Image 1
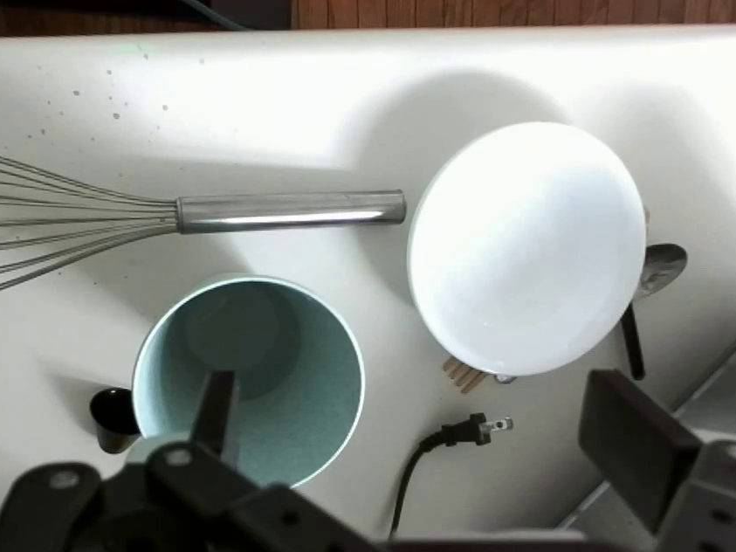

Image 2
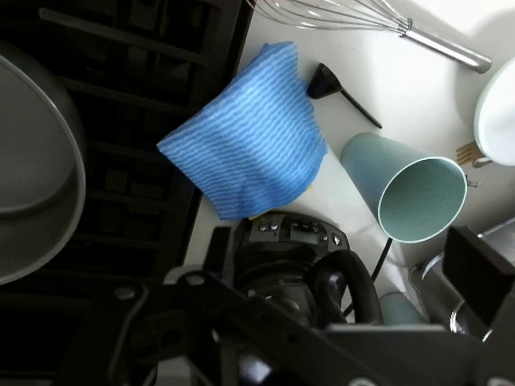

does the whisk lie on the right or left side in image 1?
left
